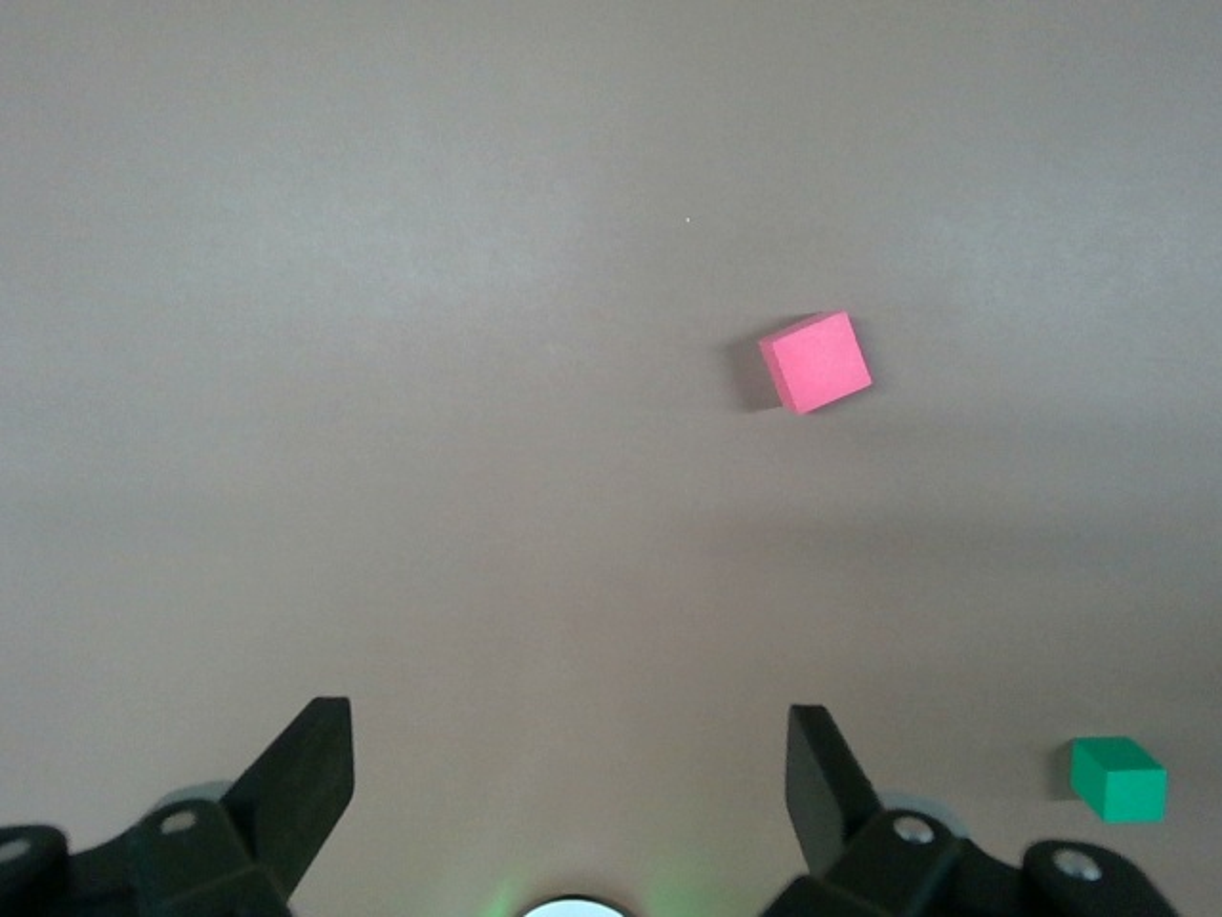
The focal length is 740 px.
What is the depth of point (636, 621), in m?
0.655
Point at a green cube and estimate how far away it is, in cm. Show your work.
Position in the image: (1117, 780)
Edges: (1117, 738), (1117, 822)
Apparent span = 822 - 738 = 84 px
True span ≈ 6.9 cm
Depth = focal length * true span / apparent span = 740 * 6.9 / 84 = 60.8 cm
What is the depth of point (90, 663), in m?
0.679
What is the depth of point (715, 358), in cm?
61.0
